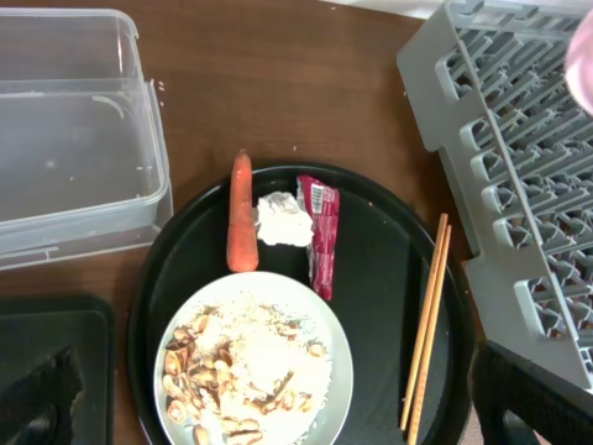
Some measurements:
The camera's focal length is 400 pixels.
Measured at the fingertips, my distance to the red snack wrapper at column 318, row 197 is 14.4 inches.
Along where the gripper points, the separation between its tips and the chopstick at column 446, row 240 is 13.3 inches.
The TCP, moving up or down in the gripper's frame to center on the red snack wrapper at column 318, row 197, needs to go 3.9 inches down.
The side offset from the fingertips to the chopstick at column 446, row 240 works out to 7.6 inches right.
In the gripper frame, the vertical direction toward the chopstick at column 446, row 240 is down.
